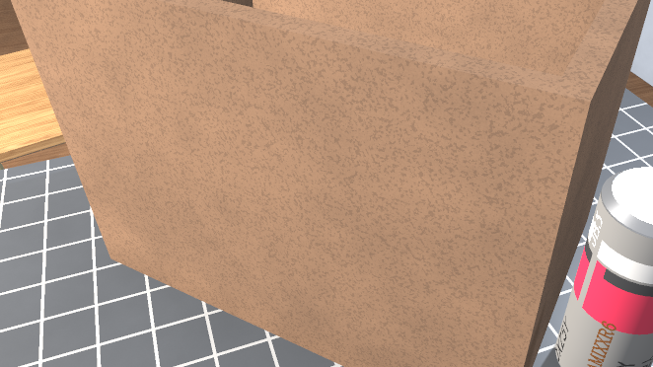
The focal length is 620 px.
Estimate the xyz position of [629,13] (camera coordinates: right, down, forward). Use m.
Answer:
(0.126, -0.071, 0.252)

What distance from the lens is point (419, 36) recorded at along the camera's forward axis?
0.44m

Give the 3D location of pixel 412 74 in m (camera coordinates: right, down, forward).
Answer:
(0.033, -0.041, 0.233)

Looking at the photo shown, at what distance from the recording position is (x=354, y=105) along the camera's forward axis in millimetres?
257

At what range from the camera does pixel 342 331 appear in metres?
0.36

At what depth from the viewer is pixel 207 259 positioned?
39.5cm

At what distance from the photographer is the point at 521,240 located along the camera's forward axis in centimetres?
25.2

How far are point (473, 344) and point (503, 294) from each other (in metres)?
0.04

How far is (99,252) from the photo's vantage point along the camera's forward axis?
0.47 meters

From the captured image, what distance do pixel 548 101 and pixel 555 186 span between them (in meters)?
0.04

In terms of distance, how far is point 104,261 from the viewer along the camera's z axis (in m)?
0.47

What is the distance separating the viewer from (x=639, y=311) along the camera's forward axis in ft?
1.00

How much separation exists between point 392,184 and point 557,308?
203mm

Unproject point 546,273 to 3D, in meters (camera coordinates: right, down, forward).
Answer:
(0.092, 0.038, 0.256)

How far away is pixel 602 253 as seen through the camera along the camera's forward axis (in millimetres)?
304

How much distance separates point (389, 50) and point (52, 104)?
0.782 feet

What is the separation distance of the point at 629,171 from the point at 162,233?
279 millimetres

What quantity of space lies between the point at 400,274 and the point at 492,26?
0.20 meters
